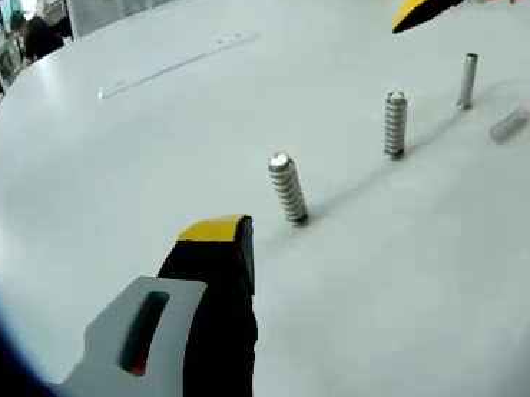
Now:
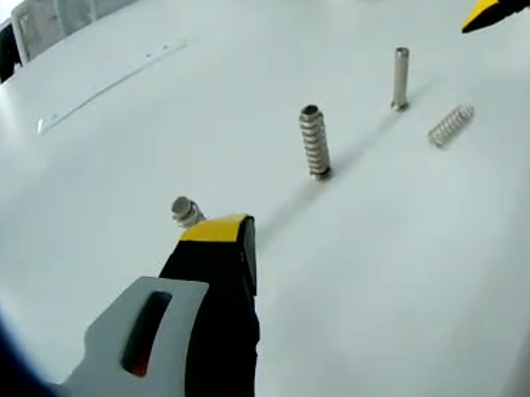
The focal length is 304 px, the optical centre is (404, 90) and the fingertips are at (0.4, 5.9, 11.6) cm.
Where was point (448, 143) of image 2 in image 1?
[506, 142]
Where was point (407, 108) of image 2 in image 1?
[471, 108]
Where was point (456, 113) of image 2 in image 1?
[515, 116]
